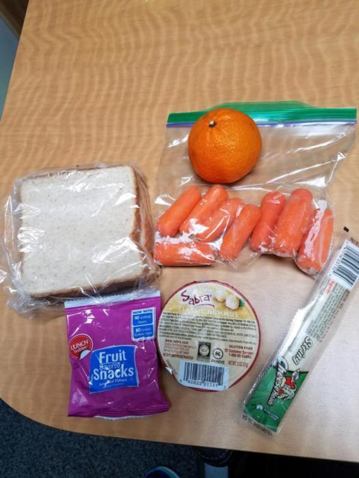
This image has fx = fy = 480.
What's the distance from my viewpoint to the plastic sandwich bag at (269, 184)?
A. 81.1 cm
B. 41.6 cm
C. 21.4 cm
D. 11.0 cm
B.

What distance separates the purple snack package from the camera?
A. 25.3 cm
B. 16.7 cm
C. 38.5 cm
C.

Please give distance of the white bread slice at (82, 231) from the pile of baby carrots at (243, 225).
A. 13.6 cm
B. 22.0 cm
A.

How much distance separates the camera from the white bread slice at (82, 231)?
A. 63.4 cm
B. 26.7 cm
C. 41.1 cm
C.

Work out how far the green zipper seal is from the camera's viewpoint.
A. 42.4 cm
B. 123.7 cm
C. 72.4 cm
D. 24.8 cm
A.

